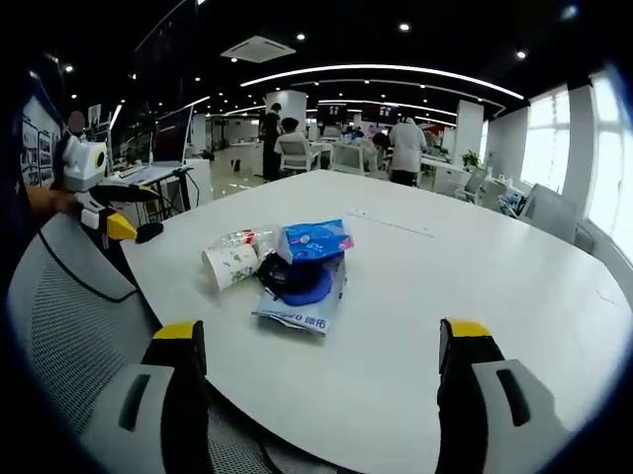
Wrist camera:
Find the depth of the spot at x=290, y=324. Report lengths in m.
0.25 m.
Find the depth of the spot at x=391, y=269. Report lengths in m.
0.40 m.
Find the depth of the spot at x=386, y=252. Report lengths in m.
0.46 m.
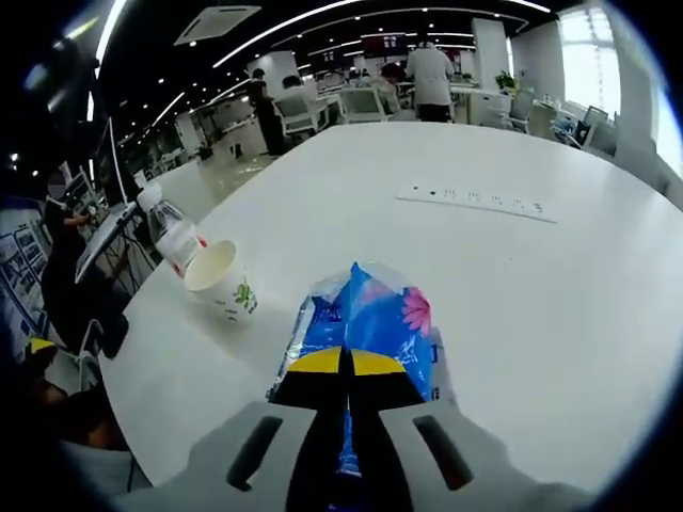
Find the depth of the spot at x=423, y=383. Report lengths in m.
0.11 m.
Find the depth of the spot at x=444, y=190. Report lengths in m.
0.36 m.
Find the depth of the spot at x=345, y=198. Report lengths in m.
0.40 m.
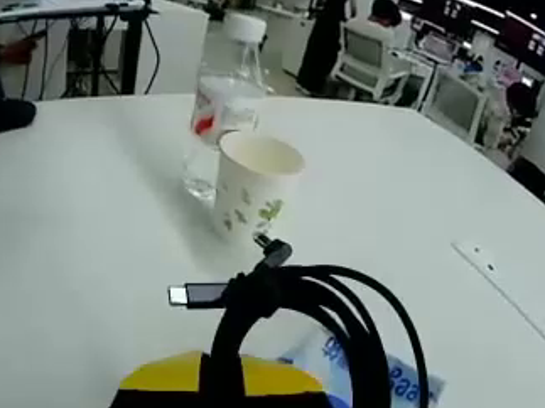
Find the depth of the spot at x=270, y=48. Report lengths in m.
4.55 m.
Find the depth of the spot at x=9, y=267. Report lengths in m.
0.21 m.
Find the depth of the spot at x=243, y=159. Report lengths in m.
0.29 m.
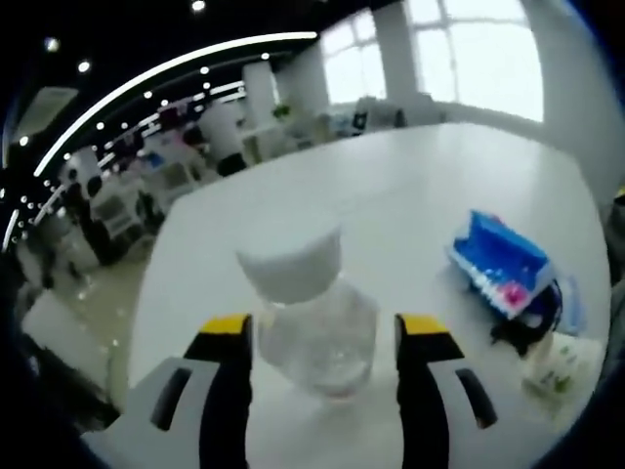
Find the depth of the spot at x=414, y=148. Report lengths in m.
0.75 m.
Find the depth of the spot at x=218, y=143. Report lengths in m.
2.12 m.
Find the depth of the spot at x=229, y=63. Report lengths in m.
3.55 m.
